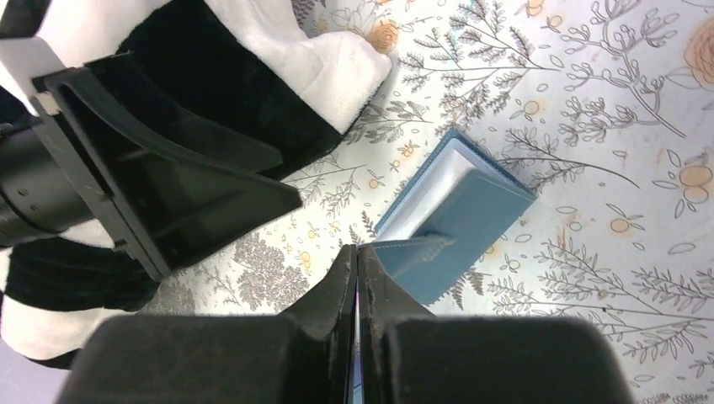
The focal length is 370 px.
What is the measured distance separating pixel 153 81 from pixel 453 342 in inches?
10.97

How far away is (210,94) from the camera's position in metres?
0.252

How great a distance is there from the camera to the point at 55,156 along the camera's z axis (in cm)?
16.1

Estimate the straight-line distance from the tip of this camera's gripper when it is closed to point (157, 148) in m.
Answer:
0.100

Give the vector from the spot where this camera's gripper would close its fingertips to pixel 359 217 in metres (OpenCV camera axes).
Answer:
(0.000, -0.008, 0.176)

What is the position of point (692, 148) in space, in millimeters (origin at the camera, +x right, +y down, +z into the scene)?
(176, -31, 191)

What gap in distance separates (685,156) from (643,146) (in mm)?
19

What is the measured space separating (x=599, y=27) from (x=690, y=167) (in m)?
0.095

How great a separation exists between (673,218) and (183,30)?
0.319 metres

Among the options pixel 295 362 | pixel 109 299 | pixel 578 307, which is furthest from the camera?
pixel 109 299

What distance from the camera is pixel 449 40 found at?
273 mm

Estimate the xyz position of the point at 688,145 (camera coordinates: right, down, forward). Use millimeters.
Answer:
(174, -33, 192)

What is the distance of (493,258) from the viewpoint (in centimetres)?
25.4

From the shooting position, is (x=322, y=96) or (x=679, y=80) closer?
(x=679, y=80)

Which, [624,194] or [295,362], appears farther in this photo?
[624,194]

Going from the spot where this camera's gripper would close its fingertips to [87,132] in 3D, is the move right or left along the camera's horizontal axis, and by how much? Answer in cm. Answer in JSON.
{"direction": "left", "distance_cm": 11.1}

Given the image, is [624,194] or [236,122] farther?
[236,122]

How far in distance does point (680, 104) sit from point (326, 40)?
8.85 inches

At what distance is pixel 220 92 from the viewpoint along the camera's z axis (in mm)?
251

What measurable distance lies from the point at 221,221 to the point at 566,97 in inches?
8.64

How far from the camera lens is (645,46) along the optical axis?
0.664 feet

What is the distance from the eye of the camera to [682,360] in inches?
7.63

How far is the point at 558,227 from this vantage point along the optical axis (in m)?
0.229

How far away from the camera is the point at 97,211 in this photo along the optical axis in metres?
0.170

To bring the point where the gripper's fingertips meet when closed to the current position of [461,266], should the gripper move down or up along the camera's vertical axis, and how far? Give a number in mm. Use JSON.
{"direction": "down", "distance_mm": 21}

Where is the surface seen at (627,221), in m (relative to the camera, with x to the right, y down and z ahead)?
(0.154, 0.009, 0.208)

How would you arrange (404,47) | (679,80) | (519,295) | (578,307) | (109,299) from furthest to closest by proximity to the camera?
(109,299), (404,47), (519,295), (578,307), (679,80)
